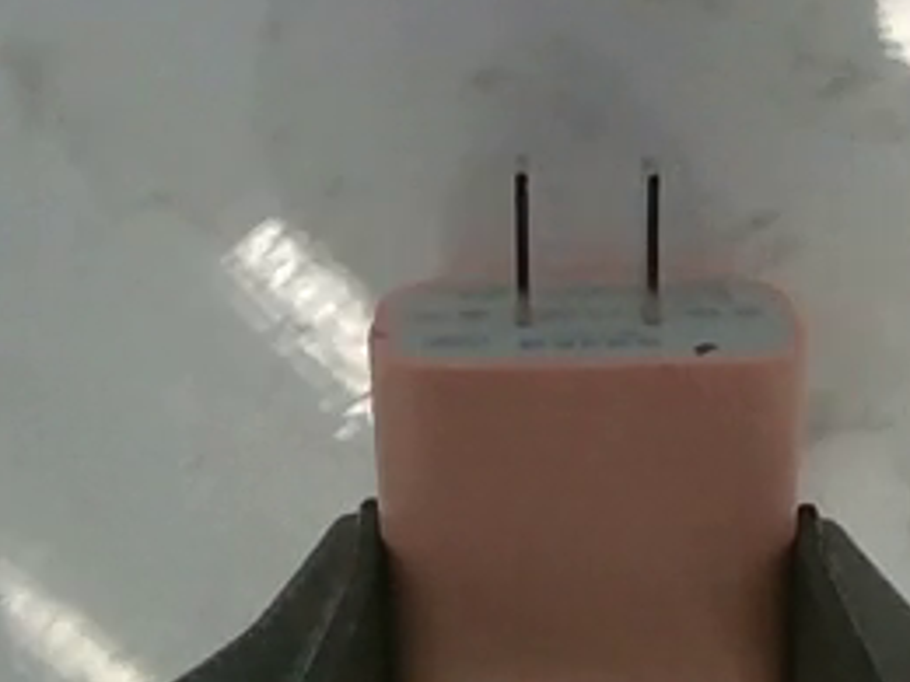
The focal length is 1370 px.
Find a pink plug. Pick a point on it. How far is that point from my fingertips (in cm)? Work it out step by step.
Where the fingertips would meet: at (602, 551), depth ~ 14.9 cm
Pink plug: at (582, 435), depth ~ 12.5 cm
Ahead = object depth - fingertip depth = 12.5 - 14.9 = -2.4 cm
Right of the fingertips ~ -0.1 cm
Down from the fingertips ~ -1.4 cm
Straight-line distance = sqrt(ahead**2 + right**2 + down**2) = sqrt((-2.4)**2 + (-0.1)**2 + (-1.4)**2) = 2.8 cm
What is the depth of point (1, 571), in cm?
17.5
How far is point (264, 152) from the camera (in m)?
0.15
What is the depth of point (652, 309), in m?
0.14
